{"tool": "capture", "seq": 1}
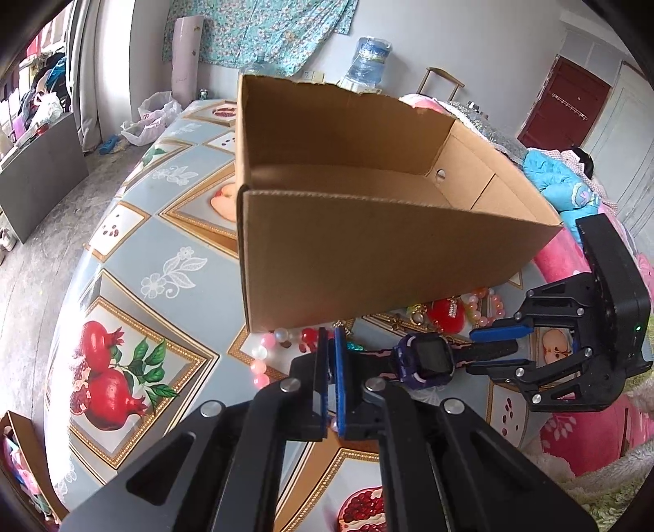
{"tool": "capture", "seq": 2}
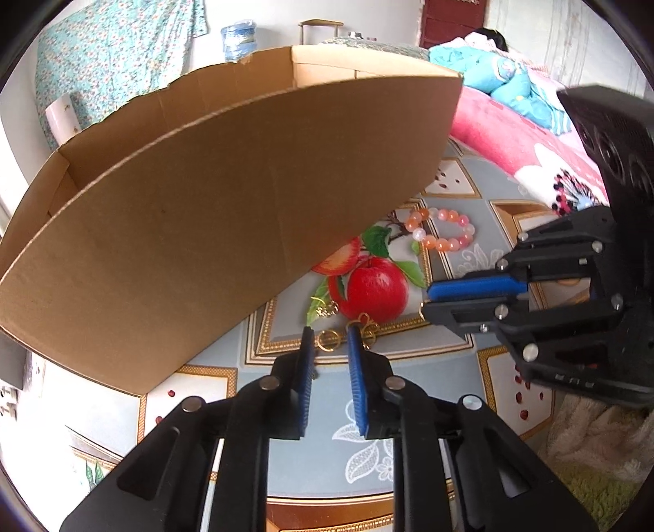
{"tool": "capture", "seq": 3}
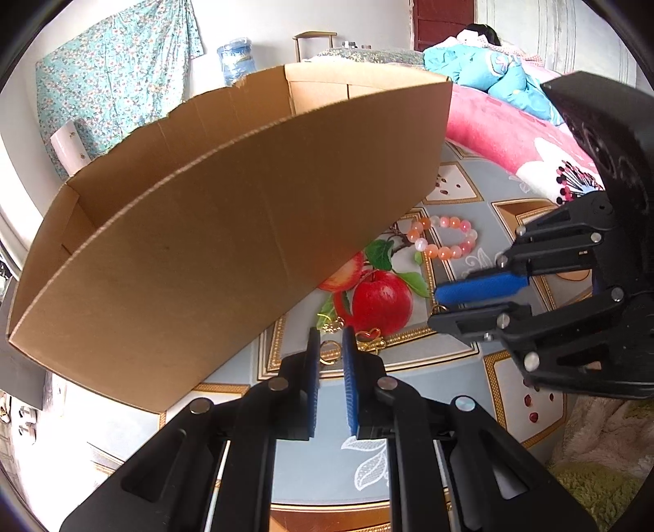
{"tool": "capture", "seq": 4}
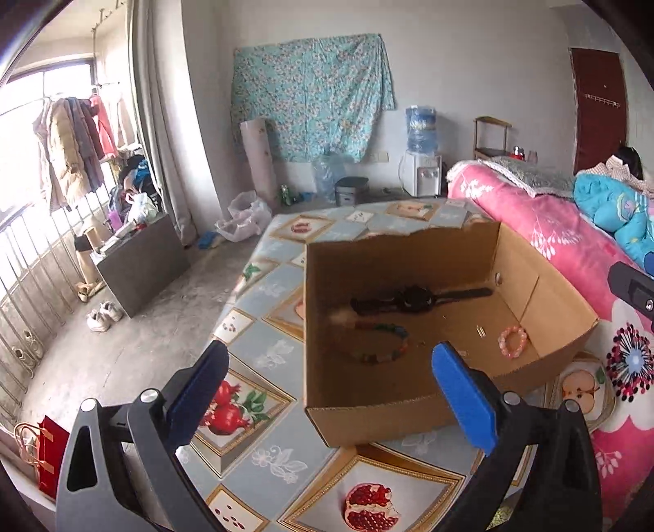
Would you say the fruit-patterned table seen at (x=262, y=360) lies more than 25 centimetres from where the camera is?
Yes
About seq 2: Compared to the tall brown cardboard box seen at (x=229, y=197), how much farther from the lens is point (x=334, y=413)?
3.8 centimetres
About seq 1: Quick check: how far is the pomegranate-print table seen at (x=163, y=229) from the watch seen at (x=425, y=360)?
25.0 centimetres
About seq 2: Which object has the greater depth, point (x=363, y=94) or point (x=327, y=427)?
Point (x=327, y=427)
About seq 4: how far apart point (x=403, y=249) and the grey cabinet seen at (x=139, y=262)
146.5 centimetres
